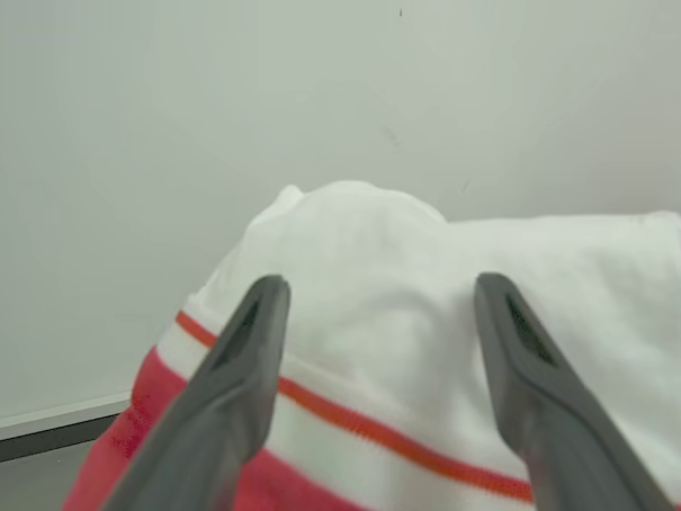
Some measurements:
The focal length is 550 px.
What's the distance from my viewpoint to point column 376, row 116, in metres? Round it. approximately 0.76 m
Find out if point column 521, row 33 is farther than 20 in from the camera yes
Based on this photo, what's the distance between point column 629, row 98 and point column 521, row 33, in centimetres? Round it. approximately 32 cm
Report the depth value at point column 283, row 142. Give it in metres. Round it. approximately 0.72 m
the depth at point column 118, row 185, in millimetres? approximately 647 mm
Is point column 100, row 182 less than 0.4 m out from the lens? no
